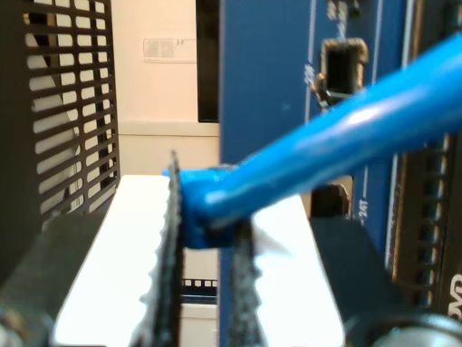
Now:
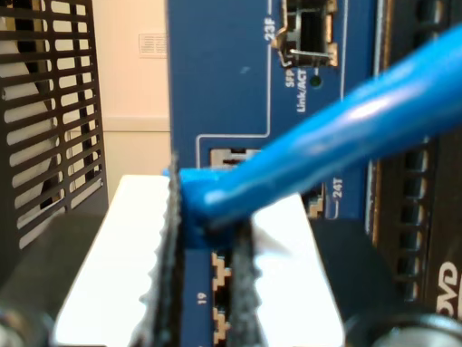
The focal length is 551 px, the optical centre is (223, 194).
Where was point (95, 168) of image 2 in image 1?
[110, 175]
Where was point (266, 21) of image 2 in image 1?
[306, 67]
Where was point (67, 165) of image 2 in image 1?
[86, 172]
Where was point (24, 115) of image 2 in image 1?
[51, 125]
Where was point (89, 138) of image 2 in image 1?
[105, 146]
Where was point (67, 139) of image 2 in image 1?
[87, 148]
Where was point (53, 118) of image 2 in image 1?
[75, 127]
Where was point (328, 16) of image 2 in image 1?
[360, 65]
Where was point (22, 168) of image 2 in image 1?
[47, 176]
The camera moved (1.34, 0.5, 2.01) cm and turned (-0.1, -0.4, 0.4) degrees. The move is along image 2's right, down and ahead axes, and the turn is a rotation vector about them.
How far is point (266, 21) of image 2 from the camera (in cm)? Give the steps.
Match in image 1: (306, 67)
Lens distortion: small
With the camera's turn undone = (306, 67) rotated by (0.1, 0.4, -0.4) degrees = (309, 65)
Parallax in y = 65 − 21 = 44 px
Pixels from centre = 65 − 194 = -129 px
Depth = (focal length × move down − pixels from centre × move ahead) / parallax = (551 × 0.5 − (-129) × 2.01) / 44 = (275.5 − (-259.29)) / 44 = 534.79 / 44 = 12.2 cm
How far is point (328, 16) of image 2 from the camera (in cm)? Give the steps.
Match in image 1: (360, 65)
Lens distortion: small
With the camera's turn undone = (360, 65) rotated by (0.1, 0.4, -0.4) degrees = (363, 63)
Parallax in y = 63 − 16 = 47 px
Pixels from centre = 63 − 194 = -131 px
Depth = (focal length × move down − pixels from centre × move ahead) / parallax = (551 × 0.5 − (-131) × 2.01) / 47 = (275.5 − (-263.31)) / 47 = 538.81 / 47 = 11.5 cm
